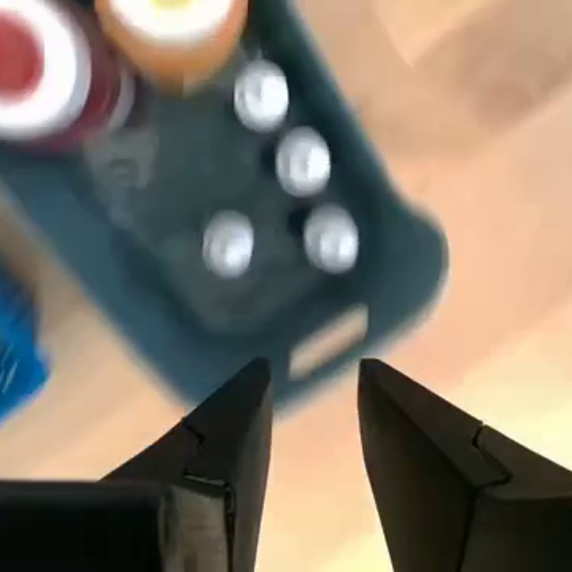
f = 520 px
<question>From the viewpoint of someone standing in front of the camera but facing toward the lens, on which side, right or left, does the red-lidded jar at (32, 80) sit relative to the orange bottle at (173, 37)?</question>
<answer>Right.</answer>
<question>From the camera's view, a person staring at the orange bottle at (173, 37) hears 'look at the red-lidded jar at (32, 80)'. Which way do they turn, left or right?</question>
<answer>Left.</answer>
